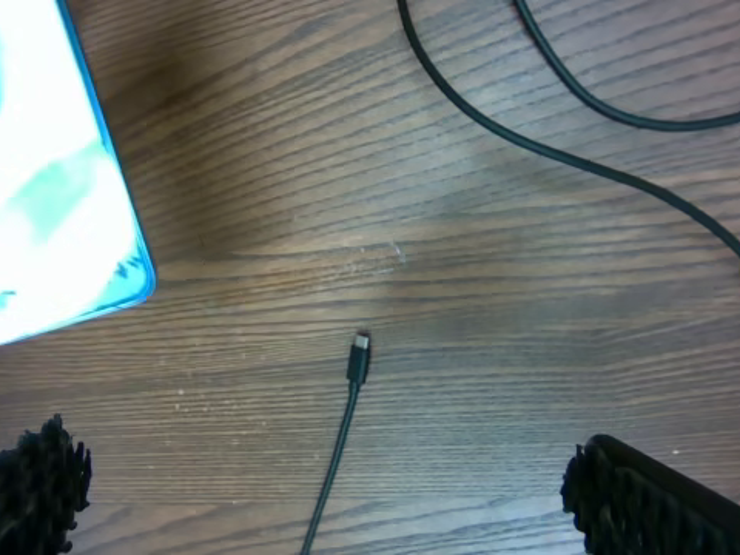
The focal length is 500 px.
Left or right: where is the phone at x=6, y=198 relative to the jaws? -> Left
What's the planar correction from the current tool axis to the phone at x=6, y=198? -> Left: 10.8 cm, then up: 2.7 cm
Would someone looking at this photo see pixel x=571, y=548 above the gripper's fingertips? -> No
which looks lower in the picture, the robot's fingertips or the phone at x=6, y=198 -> The robot's fingertips
